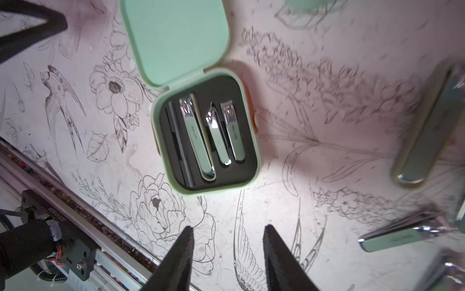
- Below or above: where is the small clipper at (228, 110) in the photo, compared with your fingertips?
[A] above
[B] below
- [A] above
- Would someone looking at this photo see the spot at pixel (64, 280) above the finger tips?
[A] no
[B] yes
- [A] no
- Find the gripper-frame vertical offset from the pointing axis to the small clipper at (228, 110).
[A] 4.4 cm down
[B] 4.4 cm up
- [B] 4.4 cm up
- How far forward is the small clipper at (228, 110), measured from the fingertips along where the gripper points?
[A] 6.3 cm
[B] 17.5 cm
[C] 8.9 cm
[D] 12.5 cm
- [C] 8.9 cm
